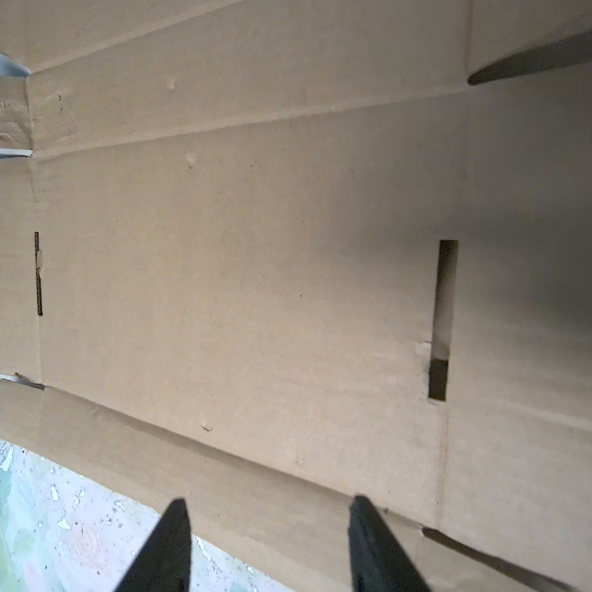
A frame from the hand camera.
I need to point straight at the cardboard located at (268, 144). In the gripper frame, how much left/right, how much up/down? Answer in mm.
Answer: 4 to the right, 63 up
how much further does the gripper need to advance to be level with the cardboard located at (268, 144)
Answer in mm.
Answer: 123
